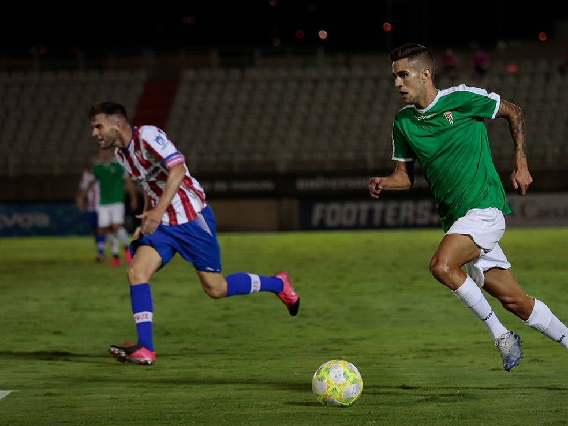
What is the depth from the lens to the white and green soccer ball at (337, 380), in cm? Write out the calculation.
Edges: (311, 382), (362, 382)
Physical size across the line of sight ≈ 30.0 cm
Size in pixels = 362 − 311 = 51 px
Focal length ≈ 2070 px
Distance from the camera = focal length × physical size / size in pixels = 2070 × 30.0 / 51 = 1217.6 cm
